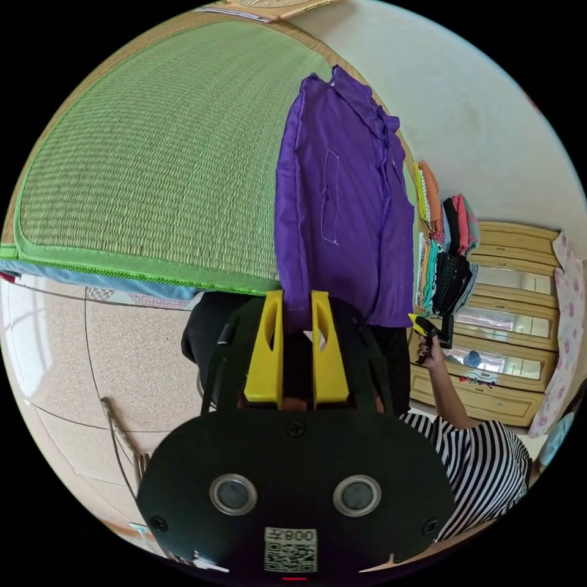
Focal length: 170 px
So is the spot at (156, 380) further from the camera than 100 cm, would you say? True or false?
False
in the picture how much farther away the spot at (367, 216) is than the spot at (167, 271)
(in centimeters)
16.6
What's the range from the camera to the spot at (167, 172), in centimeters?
9.6
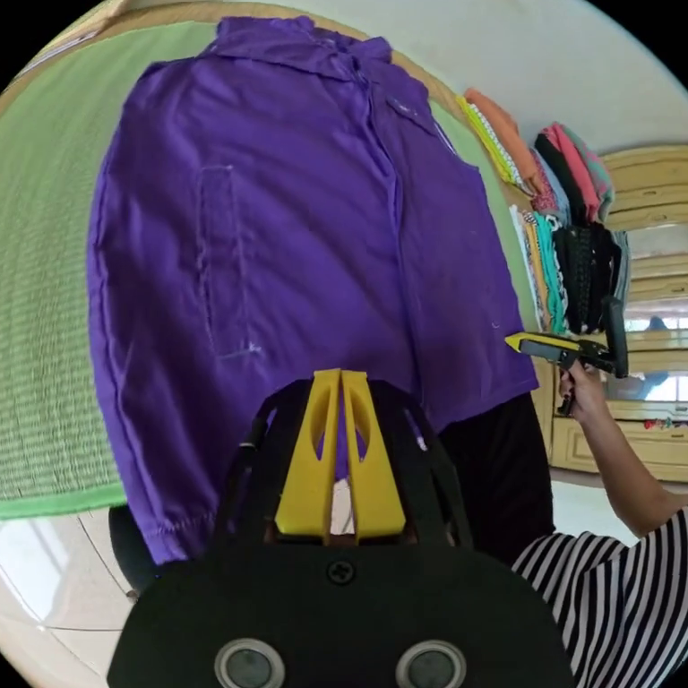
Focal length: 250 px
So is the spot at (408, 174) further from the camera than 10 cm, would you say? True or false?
True
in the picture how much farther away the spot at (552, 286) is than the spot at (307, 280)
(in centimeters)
33.0
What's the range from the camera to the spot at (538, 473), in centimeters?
29.1
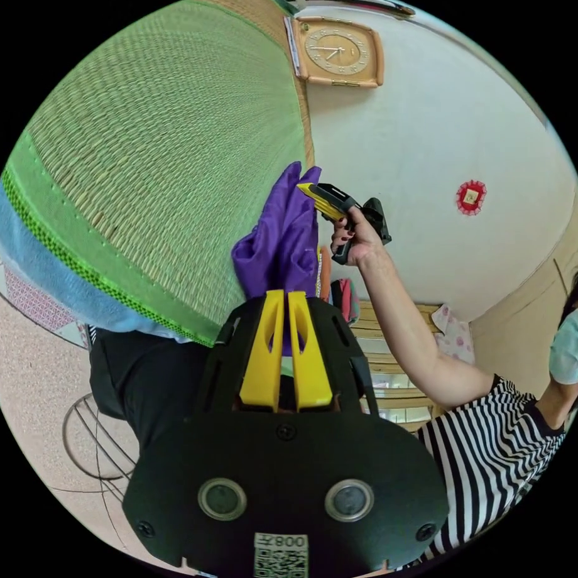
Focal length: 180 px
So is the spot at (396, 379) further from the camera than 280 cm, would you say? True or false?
False
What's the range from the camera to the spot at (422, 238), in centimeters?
101.1
